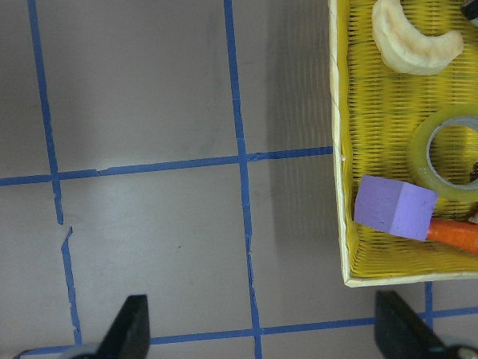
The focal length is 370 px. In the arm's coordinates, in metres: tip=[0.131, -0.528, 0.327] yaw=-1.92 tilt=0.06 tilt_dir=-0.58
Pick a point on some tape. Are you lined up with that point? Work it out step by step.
Tape: at (471, 116)
Going straight down, the gripper lands at: (240, 199)
Gap right in the image ≈ 0.261 m
Gap up in the image ≈ 0.097 m
Image right, in the arm's axes = (cos(yaw), sin(yaw)) = (cos(-1.92), sin(-1.92)) = (-0.342, -0.940)
Image up, in the arm's axes = (-sin(yaw), cos(yaw)) = (0.940, -0.342)
Move = gap right · image right + gap up · image up = 0.261 · (-0.342, -0.940) + 0.097 · (0.940, -0.342) = (0.002, -0.279) m
Goal = tip + move = (0.131, -0.528) + (0.002, -0.279) = (0.133, -0.807) m
Length of the move = √(0.002² + (-0.279)²) = 0.279 m
Lined up (within 0.02 m)? 0.279 ≥ 0.02, so no
